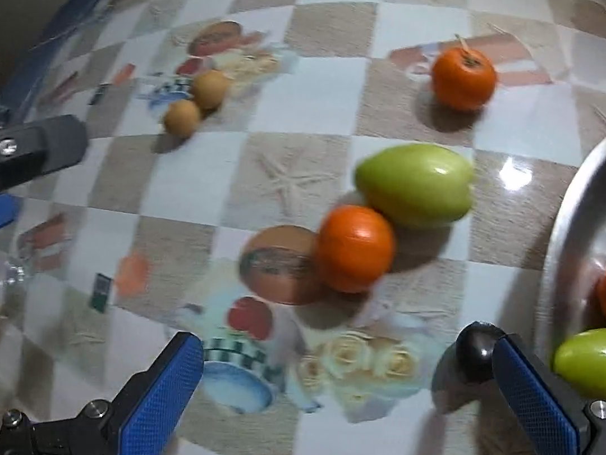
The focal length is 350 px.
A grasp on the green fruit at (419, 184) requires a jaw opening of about 2 inches.
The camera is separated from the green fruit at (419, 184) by 5 inches.
